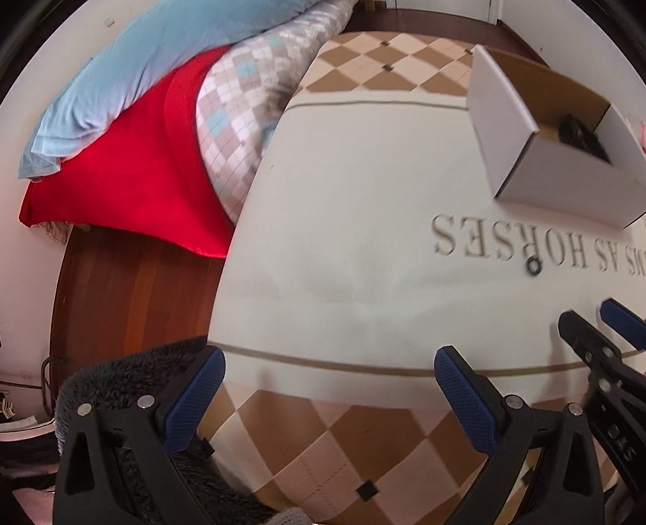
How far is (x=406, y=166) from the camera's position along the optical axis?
0.177m

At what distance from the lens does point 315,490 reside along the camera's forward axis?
117 millimetres

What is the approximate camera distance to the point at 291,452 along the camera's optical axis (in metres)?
0.129

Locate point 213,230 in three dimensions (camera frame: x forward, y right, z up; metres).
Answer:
(0.393, -0.181, 0.055)

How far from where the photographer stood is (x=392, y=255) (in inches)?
6.21

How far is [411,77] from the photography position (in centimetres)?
21.4

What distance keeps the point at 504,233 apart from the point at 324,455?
0.190 meters

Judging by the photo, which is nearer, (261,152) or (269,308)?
(269,308)

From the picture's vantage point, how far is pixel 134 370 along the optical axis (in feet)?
0.483

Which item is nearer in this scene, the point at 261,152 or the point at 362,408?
the point at 362,408

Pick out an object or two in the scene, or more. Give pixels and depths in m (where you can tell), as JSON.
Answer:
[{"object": "dark fuzzy cushion", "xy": [118, 377]}, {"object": "box", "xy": [554, 169]}, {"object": "table", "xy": [367, 448], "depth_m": 0.122}]

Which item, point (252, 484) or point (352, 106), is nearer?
point (252, 484)

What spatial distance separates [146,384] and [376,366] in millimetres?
164

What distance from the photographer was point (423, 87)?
0.674ft

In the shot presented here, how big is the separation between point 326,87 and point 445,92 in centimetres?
12.6

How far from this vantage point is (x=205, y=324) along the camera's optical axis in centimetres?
67.9

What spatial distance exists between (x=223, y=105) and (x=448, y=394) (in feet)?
1.064

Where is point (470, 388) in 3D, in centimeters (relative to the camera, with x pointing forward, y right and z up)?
(7.2, 5.3, -4.5)
